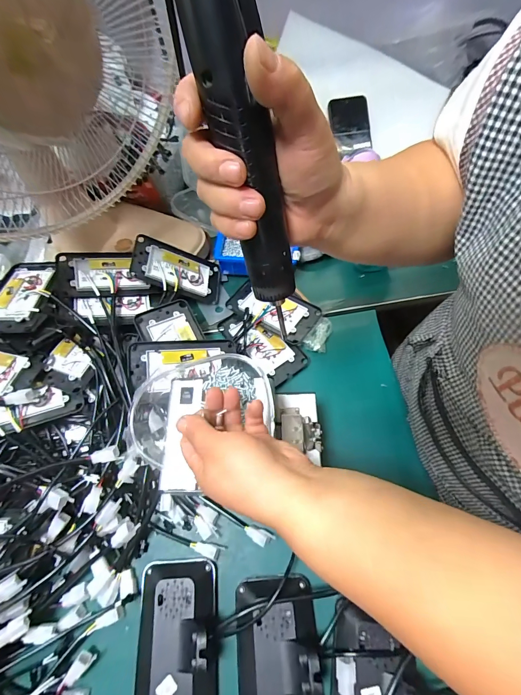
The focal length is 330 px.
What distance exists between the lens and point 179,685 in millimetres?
365

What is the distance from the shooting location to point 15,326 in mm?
465

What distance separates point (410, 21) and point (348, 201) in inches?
33.46

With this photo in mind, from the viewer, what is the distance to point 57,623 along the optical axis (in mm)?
403

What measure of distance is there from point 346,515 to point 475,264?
19.0cm

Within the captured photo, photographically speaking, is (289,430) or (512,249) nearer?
(512,249)

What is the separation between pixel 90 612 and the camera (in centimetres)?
41.2

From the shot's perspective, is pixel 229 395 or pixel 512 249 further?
pixel 229 395

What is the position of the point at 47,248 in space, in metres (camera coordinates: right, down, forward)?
(-0.368, -0.172, 0.570)

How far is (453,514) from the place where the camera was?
0.229 metres

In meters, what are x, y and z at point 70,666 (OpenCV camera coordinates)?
(-0.224, 0.377, 0.390)

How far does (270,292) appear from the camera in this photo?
241 millimetres

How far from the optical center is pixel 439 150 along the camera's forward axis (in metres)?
0.288

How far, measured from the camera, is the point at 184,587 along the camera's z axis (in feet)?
1.310

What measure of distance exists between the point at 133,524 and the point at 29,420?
0.203m

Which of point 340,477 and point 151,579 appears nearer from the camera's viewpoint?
point 340,477

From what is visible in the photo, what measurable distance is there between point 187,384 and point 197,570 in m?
0.245

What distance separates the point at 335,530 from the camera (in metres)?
0.211

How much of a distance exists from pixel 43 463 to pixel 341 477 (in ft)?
1.392

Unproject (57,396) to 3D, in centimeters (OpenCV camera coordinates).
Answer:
(-28.9, 7.0, 47.0)

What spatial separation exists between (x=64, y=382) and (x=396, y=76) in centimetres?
84.2

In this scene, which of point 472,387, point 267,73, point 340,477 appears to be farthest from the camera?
point 472,387

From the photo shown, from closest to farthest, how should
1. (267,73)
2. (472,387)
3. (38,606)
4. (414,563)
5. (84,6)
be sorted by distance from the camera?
(267,73) < (414,563) < (472,387) < (84,6) < (38,606)
